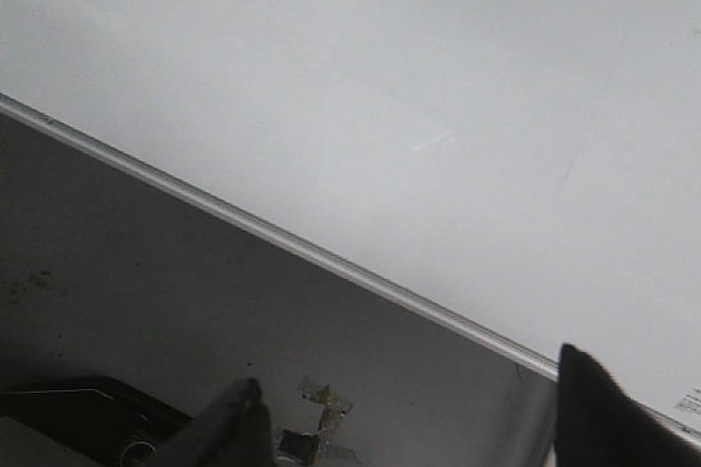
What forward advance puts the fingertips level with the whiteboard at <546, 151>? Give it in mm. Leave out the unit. 264
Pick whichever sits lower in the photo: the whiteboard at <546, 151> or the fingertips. The fingertips.
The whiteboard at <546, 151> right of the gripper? Yes.
